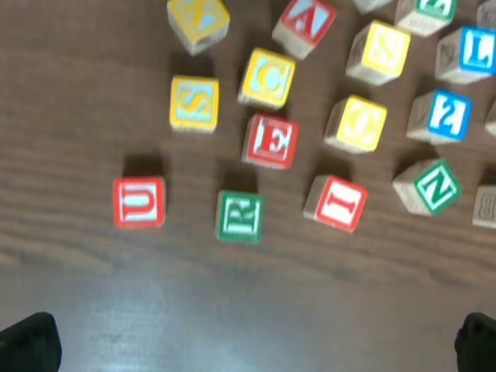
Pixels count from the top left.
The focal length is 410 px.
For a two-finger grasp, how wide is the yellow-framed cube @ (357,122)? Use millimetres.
About 37mm, judging by the image.
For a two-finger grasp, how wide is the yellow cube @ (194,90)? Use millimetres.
About 29mm, judging by the image.
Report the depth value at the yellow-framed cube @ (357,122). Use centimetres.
About 27.7cm from the camera.
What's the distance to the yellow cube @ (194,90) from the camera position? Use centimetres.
26.0cm, roughly.
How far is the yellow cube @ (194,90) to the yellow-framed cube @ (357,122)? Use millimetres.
Around 110mm.
